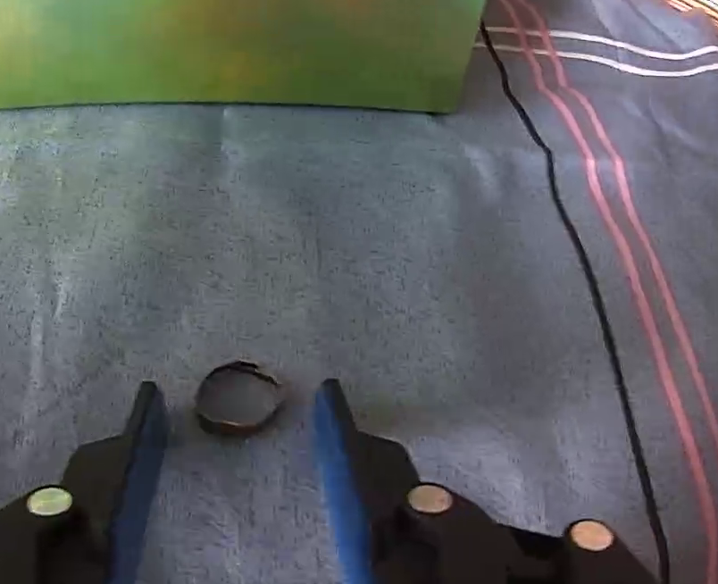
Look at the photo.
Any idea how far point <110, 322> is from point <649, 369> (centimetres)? 16.0 centimeters
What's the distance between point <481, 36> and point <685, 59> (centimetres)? About 13.8 centimeters, straight-line.
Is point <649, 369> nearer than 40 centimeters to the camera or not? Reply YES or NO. YES.
